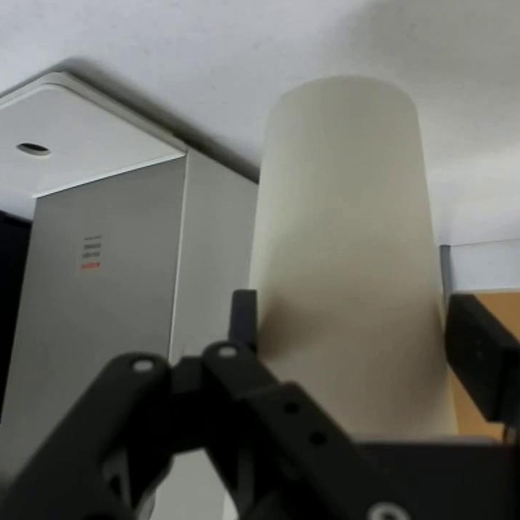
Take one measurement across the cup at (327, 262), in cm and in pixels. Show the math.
True size ~ 6.1 cm
Endpoints: (250, 271), (437, 251)
Size in pixels = sqrt((437 - 250)**2 + (271 - 251)**2) = 188 px
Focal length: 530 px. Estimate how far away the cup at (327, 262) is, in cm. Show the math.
Depth = focal length * true size / size in pixels = 530 * 6.1 / 188 = 17.2 cm
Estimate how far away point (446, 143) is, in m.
0.355
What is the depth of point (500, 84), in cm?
28.6
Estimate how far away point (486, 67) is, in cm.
27.3
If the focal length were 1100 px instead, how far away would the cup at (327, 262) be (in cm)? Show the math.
Depth = focal length * true size / size in pixels = 1100 * 6.1 / 188 = 35.7 cm
